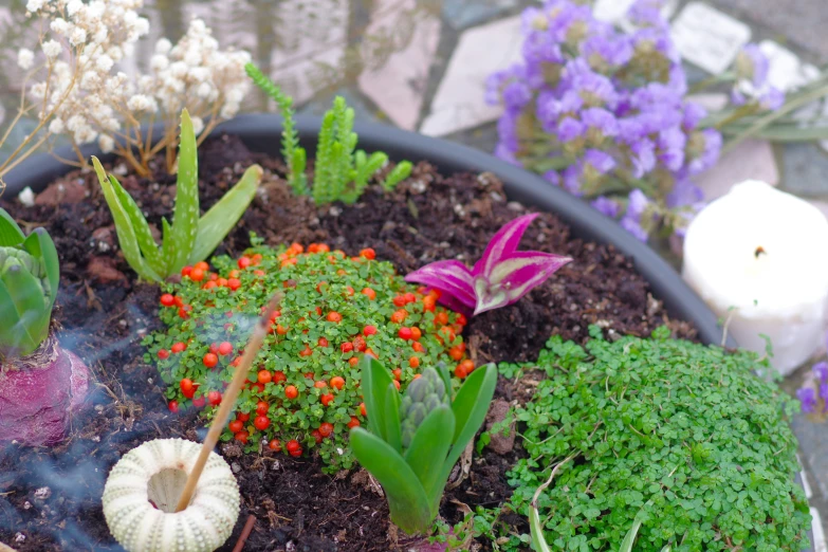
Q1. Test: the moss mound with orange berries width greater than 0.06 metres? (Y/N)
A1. Y

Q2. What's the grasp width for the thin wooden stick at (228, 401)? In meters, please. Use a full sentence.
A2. For the thin wooden stick at (228, 401), the width is 0.005 metres.

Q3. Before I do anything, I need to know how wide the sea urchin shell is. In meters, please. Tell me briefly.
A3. The sea urchin shell has a width of 0.051 metres.

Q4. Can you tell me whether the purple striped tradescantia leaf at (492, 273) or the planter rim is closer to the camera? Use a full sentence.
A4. Measured from the camera, the closer of the purple striped tradescantia leaf at (492, 273) and the planter rim is the purple striped tradescantia leaf.

